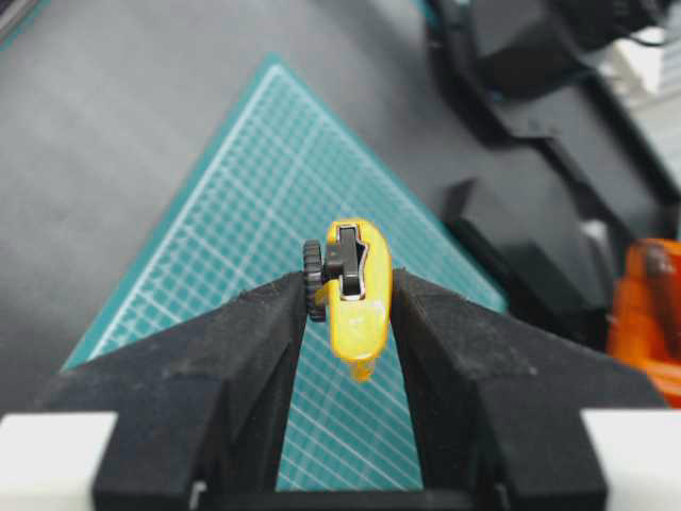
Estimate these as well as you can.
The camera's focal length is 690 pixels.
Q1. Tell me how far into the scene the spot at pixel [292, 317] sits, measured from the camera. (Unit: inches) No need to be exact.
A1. Looks like 4 inches.

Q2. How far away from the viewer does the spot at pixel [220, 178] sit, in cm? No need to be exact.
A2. Estimated at 40 centimetres.

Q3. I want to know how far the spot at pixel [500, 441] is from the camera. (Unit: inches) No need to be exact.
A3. That's 3 inches.

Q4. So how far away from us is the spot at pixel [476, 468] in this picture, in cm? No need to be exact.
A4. The depth is 10 centimetres.

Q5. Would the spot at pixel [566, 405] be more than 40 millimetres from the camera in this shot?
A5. Yes

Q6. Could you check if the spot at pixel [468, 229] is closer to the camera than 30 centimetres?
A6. No

